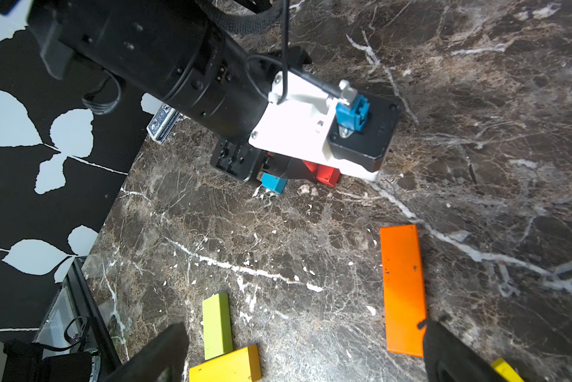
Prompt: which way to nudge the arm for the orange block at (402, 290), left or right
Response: right

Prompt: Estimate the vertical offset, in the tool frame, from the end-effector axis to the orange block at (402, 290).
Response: down 0.051 m

